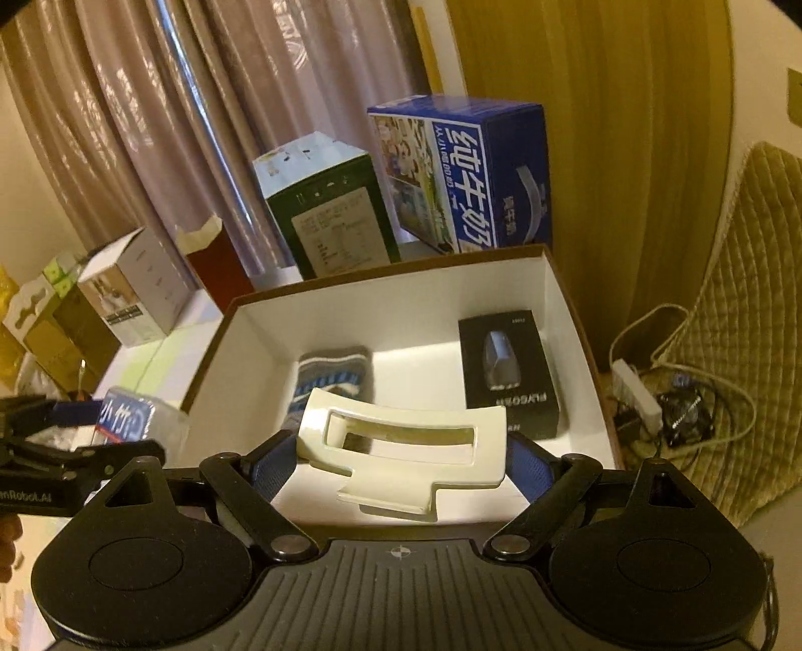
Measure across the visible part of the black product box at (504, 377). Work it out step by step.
Real size ≈ 7.8 cm
Edges: (464, 383), (549, 372)
Apparent size = sqrt((549 - 464)^2 + (383 - 372)^2) = 86 px
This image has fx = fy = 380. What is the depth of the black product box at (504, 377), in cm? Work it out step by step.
Depth = focal length * real size / apparent size = 380 * 7.8 / 86 = 34.5 cm
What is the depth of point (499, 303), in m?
0.376
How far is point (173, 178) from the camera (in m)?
1.244
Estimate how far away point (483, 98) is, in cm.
38.4
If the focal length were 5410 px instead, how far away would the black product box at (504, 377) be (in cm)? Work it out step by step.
Depth = focal length * real size / apparent size = 5410 * 7.8 / 86 = 490.7 cm
